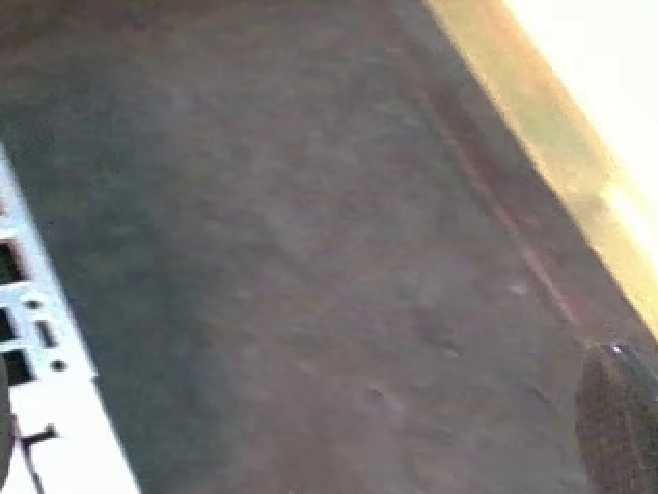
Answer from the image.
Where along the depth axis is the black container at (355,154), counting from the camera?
Around 32.6 centimeters.

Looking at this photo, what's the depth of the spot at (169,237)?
Around 28.0 centimeters.

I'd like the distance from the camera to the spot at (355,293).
Around 29.1 centimeters.

